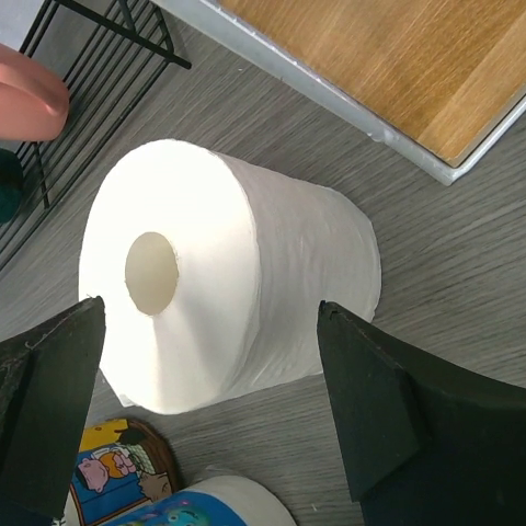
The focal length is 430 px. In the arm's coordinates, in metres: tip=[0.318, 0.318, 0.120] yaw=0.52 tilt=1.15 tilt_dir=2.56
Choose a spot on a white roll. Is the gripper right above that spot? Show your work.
White roll: pixel (213, 254)
Going straight down, the gripper lands at: (208, 314)
Offset right in the picture ≈ 0.003 m
Offset up in the picture ≈ 0.020 m
Picture right, in the arm's axes = (cos(yaw), sin(yaw)) = (cos(0.52), sin(0.52)) = (0.868, 0.497)
Picture up, in the arm's axes = (-sin(yaw), cos(yaw)) = (-0.497, 0.868)
Move = offset right · picture right + offset up · picture up = 0.003 · (0.868, 0.497) + 0.020 · (-0.497, 0.868) = (-0.007, 0.019) m
Goal = tip + move = (0.318, 0.318) + (-0.007, 0.019) = (0.311, 0.337) m
Length of the move = √((-0.007)² + 0.019²) = 0.02025 m
Lined up (within 0.02 m)? 0.02025 ≥ 0.02, so no
